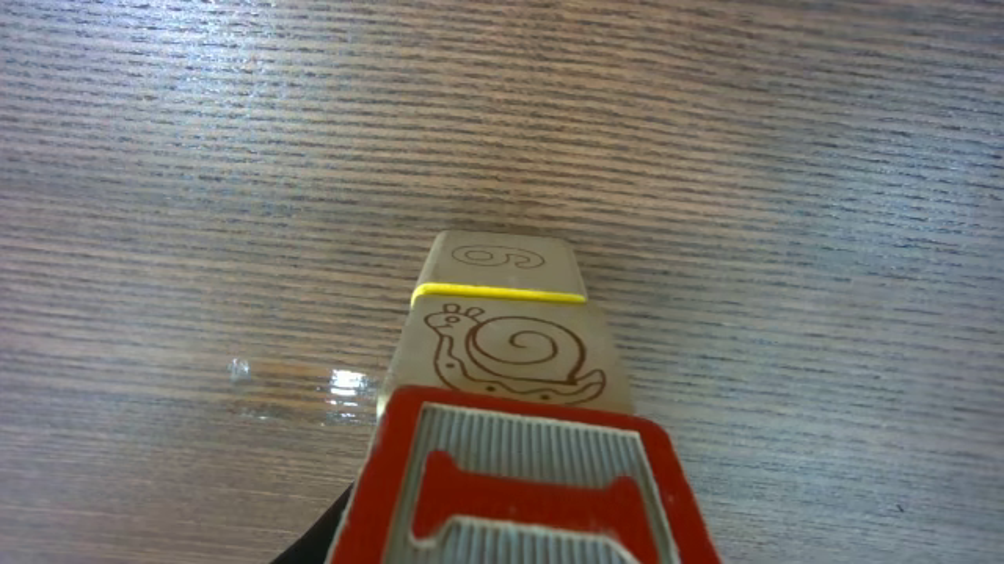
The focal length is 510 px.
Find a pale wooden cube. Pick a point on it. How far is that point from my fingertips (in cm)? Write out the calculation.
Where the fingertips would meet: at (496, 467), depth ≈ 9.5 cm
Pale wooden cube: at (527, 351), depth ≈ 7.3 cm
Forward = object depth - fingertip depth = 7.3 - 9.5 = -2.2 cm
Right of the fingertips ≈ 0.5 cm
Down from the fingertips ≈ -2.5 cm
Distance = sqrt(forward^2 + right^2 + down^2) = sqrt((-2.2)^2 + 0.5^2 + (-2.5)^2) = 3.4 cm
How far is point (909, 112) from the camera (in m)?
0.102
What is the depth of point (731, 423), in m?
0.133
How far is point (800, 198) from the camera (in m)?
0.109
